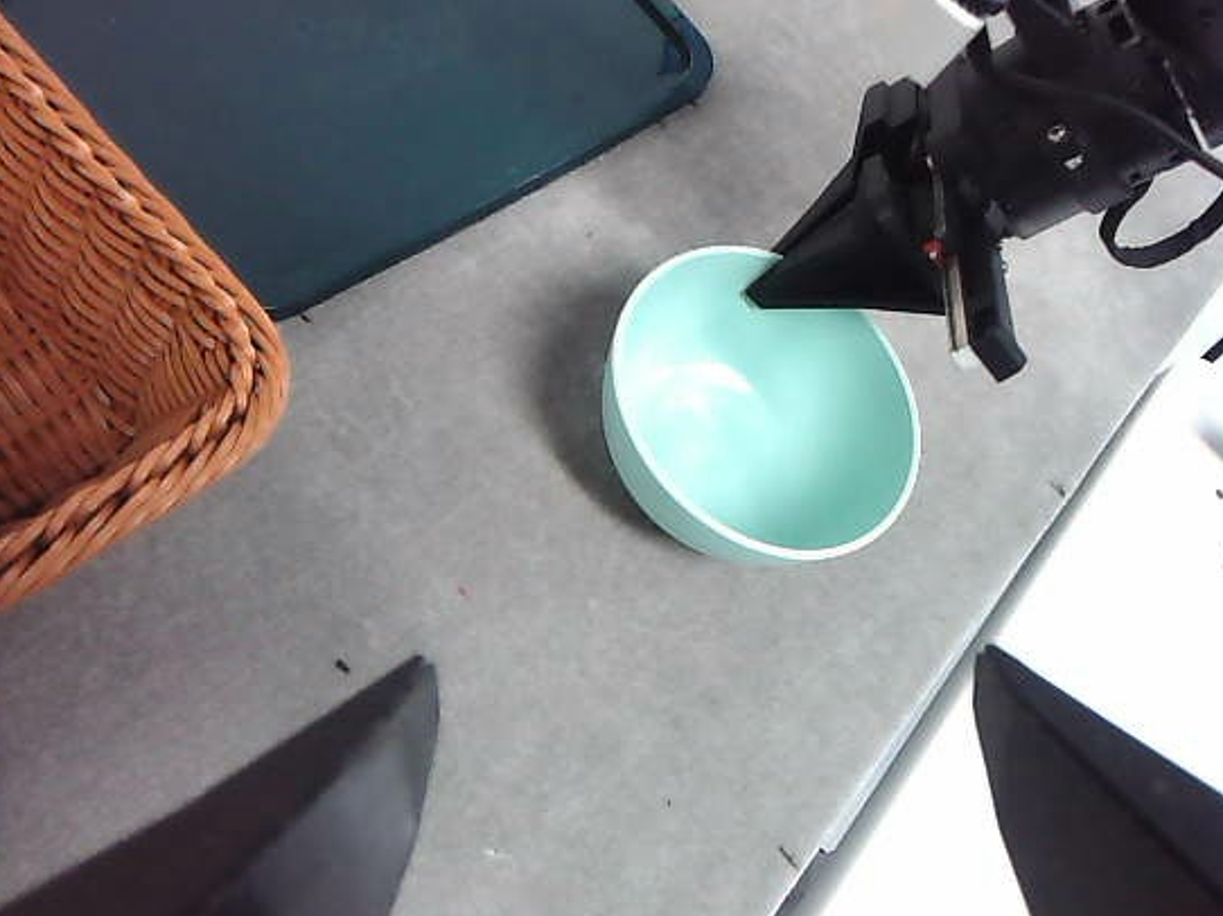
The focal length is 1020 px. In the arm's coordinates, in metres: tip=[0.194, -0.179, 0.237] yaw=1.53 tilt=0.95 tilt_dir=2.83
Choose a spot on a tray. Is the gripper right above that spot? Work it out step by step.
Tray: at (355, 73)
Going straight down, the gripper lands at: (449, 905)
Error right in the picture ≈ -0.076 m
Error up in the picture ≈ 0.295 m
Picture right, in the arm's axes = (cos(yaw), sin(yaw)) = (cos(1.53), sin(1.53)) = (0.041, 0.999)
Picture up, in the arm's axes = (-sin(yaw), cos(yaw)) = (-0.999, 0.041)
Move = error right * picture right + error up * picture up = -0.076 * (0.041, 0.999) + 0.295 * (-0.999, 0.041) = (-0.298, -0.064) m
New position = tip + move = (0.194, -0.179) + (-0.298, -0.064) = (-0.104, -0.243) m
Length of the move = sqrt((-0.298)^2 + (-0.064)^2) = 0.305 m
Lined up (within 0.02 m)? 0.305 >= 0.02, so no
